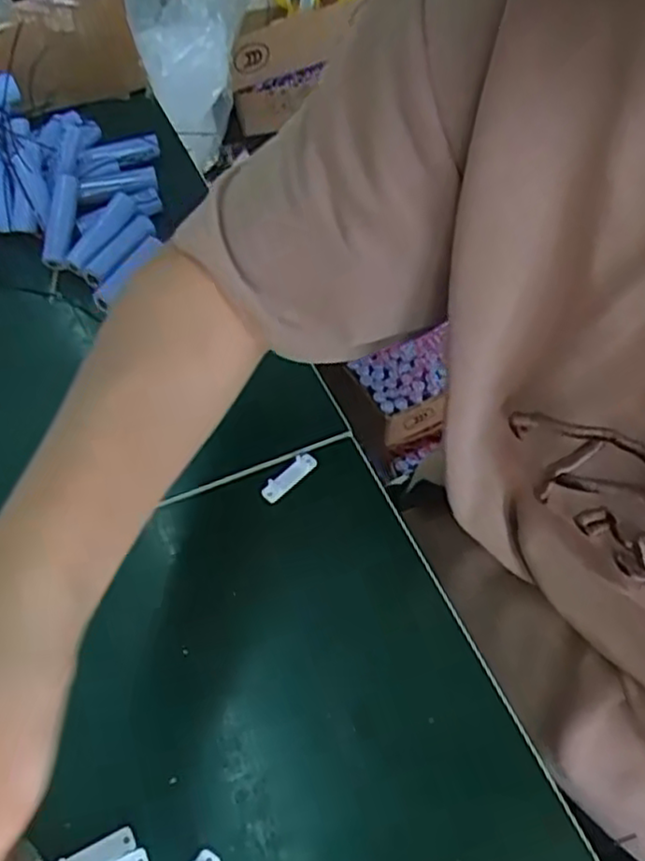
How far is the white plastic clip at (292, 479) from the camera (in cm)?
40.9
